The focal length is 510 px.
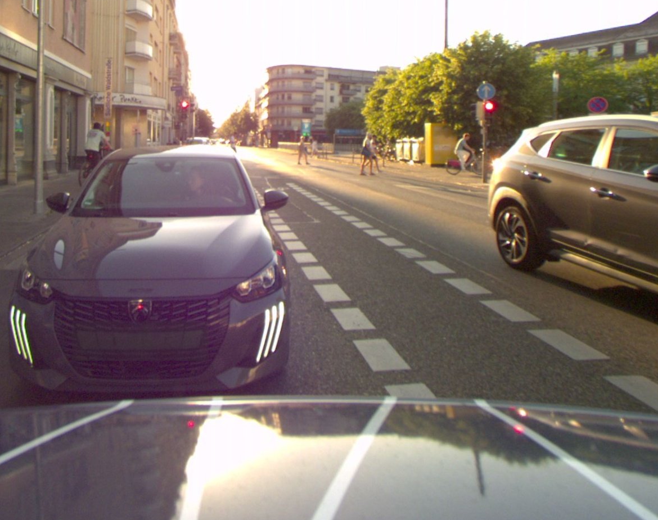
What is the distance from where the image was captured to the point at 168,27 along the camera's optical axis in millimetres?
49710

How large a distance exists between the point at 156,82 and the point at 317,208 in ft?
119

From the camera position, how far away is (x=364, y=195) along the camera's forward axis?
14.2 meters

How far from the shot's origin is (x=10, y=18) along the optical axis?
1053cm

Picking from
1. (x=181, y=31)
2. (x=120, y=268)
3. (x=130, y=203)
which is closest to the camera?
(x=120, y=268)

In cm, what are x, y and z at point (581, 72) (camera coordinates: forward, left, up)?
(7044, -3168, 2431)

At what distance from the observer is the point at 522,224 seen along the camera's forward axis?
6043mm

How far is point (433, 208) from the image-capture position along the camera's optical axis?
12.0 metres

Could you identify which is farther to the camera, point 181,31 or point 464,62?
point 181,31

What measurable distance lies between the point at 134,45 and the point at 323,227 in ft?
101

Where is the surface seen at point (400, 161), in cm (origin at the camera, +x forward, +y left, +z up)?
(3627, -464, 678)

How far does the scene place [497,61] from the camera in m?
27.2

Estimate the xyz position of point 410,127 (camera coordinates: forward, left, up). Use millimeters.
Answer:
(36213, -5441, 9108)

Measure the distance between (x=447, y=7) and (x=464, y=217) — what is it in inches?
906

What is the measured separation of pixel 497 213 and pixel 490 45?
934 inches

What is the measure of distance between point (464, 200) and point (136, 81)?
30361 millimetres

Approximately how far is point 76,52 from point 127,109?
20616mm

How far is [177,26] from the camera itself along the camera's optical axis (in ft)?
201

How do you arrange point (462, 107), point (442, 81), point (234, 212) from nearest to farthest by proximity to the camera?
point (234, 212), point (462, 107), point (442, 81)

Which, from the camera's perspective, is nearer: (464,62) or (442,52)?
(464,62)

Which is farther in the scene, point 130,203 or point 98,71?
point 98,71

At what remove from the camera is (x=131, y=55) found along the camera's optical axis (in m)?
33.1

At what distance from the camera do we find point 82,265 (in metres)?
2.96
